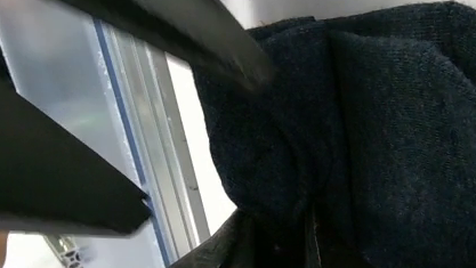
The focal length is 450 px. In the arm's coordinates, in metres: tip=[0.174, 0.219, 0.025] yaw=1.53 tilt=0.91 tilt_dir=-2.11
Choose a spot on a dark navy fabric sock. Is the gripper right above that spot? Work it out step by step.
Dark navy fabric sock: at (395, 121)
Spot straight below the gripper: (325, 189)
Gap right in the picture ≈ 0.034 m
Gap up in the picture ≈ 0.040 m
Picture right, in the arm's axes = (cos(yaw), sin(yaw)) = (cos(1.53), sin(1.53)) = (0.041, 0.999)
Picture up, in the arm's axes = (-sin(yaw), cos(yaw)) = (-0.999, 0.041)
Move = gap right * picture right + gap up * picture up = 0.034 * (0.041, 0.999) + 0.040 * (-0.999, 0.041) = (-0.039, 0.036) m
Target = tip + move = (0.174, 0.219) + (-0.039, 0.036) = (0.135, 0.255) m
Distance to move = sqrt((-0.039)^2 + 0.036^2) = 0.053 m
Lined up (within 0.02 m)? 0.053 >= 0.02, so no
